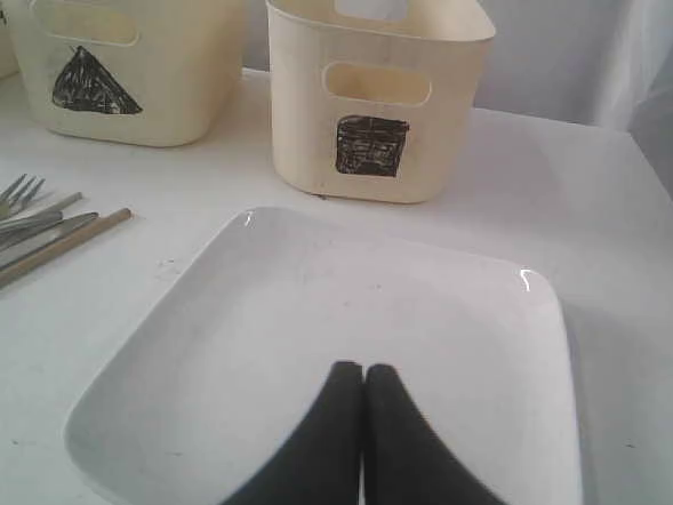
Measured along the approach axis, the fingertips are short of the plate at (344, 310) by 235 mm.
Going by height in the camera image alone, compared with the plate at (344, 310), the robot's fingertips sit lower.
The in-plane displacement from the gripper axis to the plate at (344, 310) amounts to 12 mm to the left and 93 mm down.
